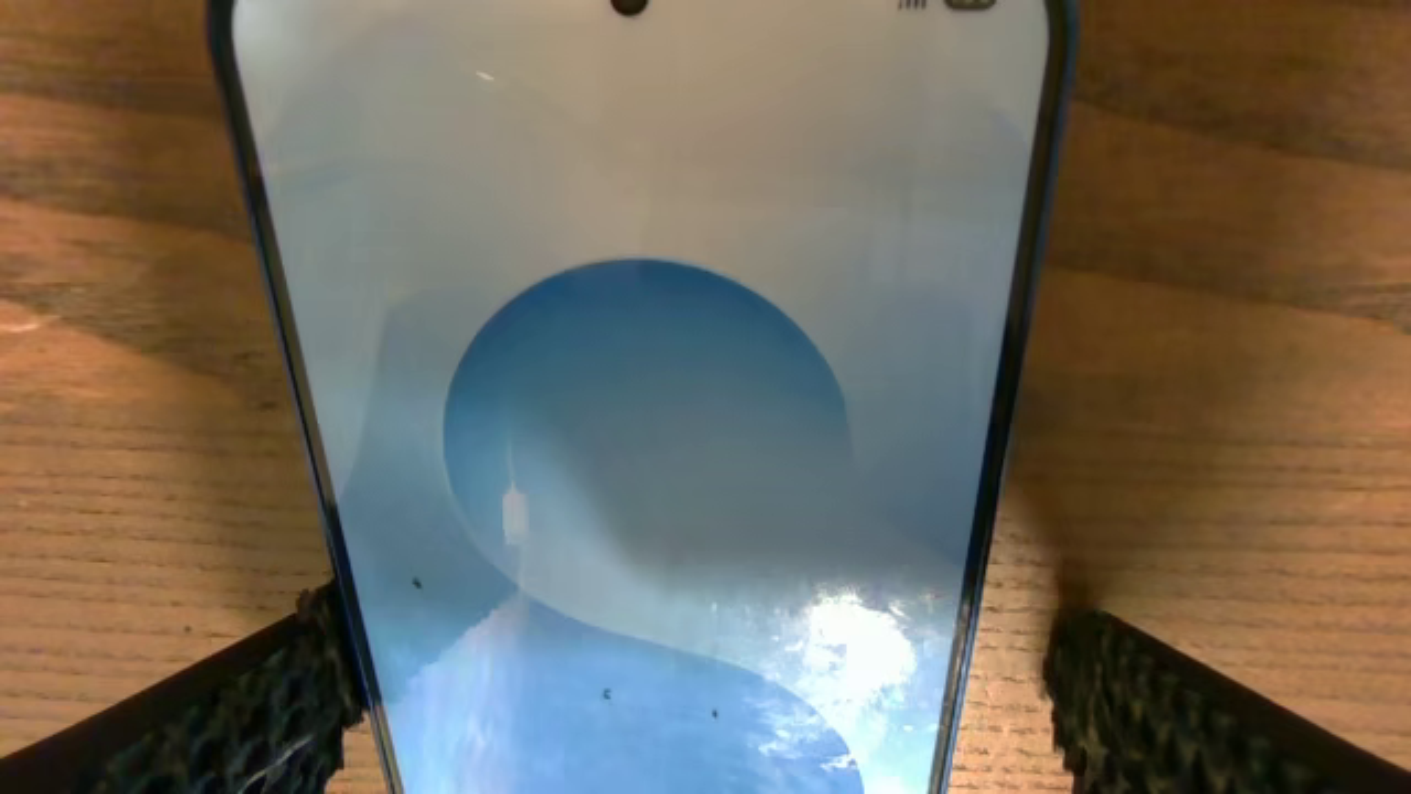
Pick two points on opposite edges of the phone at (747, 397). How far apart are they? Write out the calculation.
Physical size: about 7.6 cm
Opposite edges: (296, 397), (1013, 397)
Apparent size = 1013 - 296 = 717 px
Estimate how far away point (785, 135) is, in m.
0.064
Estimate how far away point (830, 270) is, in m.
0.069
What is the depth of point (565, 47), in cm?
6.1
